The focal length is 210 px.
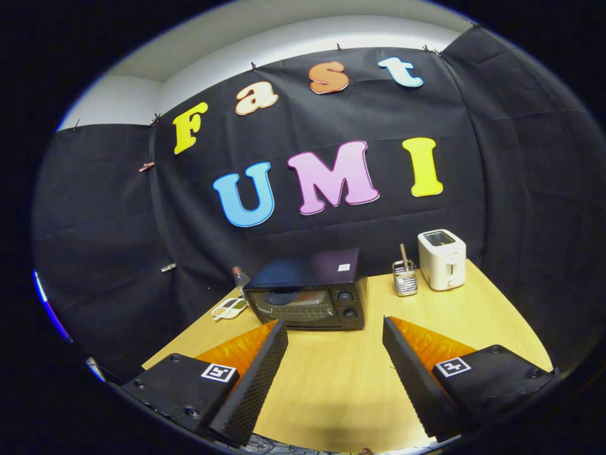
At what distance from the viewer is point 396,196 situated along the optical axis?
0.869 metres

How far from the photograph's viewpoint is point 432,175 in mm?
811

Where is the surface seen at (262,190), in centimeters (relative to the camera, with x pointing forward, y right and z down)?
(100.5, -20.3, -21.0)

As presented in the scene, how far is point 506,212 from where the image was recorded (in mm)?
650

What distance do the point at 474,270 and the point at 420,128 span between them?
30.73 inches

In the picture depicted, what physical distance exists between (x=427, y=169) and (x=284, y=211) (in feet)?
2.390

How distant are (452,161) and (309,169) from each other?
2.339 feet

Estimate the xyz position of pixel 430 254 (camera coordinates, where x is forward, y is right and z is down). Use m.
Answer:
(0.550, 0.392, 0.096)

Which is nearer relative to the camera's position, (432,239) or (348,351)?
(348,351)

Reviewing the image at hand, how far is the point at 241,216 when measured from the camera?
105.7cm

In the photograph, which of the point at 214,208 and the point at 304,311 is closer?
the point at 304,311

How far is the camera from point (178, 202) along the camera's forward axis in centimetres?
110.6

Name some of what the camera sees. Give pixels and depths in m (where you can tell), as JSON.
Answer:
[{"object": "small white plate", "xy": [230, 308], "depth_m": 0.812}, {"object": "white pop-up toaster", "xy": [442, 259], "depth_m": 0.519}, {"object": "wooden table", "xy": [335, 379], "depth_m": 0.318}, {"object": "small bottle", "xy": [240, 276], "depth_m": 0.736}, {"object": "black toaster oven", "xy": [308, 297], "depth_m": 0.512}, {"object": "mesh holder", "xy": [405, 279]}]

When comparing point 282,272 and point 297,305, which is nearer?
point 297,305

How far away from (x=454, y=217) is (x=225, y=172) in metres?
1.217

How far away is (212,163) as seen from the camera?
41.10 inches

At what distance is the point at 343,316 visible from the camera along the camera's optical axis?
1.618 feet

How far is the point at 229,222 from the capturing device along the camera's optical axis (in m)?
1.087
